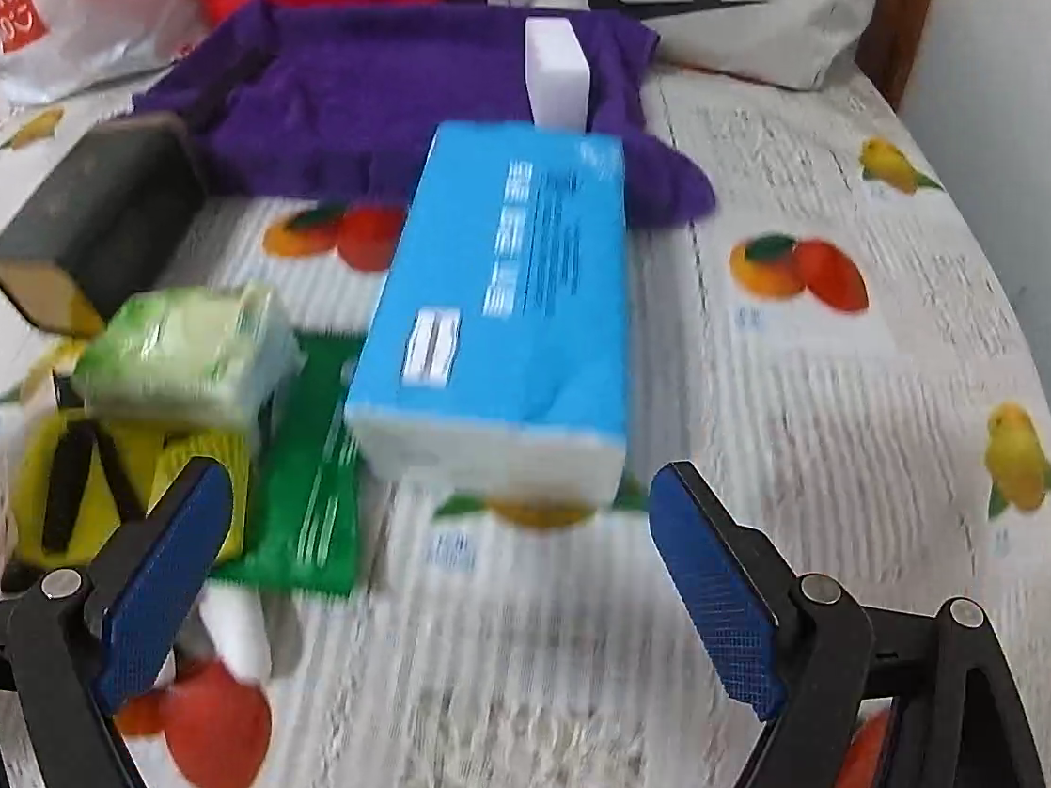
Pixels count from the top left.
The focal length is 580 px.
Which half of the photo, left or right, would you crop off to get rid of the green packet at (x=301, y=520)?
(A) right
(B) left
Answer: (B) left
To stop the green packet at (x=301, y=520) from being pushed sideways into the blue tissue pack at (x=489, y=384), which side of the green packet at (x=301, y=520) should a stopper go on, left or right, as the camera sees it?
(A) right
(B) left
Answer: (A) right
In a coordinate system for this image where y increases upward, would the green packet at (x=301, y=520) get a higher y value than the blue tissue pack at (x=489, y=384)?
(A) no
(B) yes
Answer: (A) no
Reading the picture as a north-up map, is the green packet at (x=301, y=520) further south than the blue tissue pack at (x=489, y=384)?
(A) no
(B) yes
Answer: (B) yes
